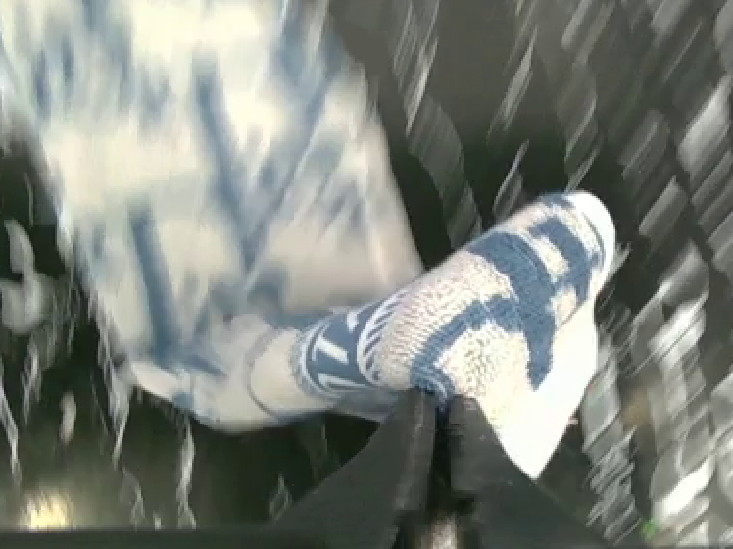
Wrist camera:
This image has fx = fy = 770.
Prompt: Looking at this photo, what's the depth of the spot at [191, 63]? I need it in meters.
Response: 0.339 m

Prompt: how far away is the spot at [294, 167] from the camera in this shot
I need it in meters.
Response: 0.336 m

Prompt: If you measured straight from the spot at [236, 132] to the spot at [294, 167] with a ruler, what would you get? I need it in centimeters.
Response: 2.8 cm

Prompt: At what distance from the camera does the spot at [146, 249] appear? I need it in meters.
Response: 0.321 m

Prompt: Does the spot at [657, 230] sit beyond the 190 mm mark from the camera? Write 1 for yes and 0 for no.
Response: 1

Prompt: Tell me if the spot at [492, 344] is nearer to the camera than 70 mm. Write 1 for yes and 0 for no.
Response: 0

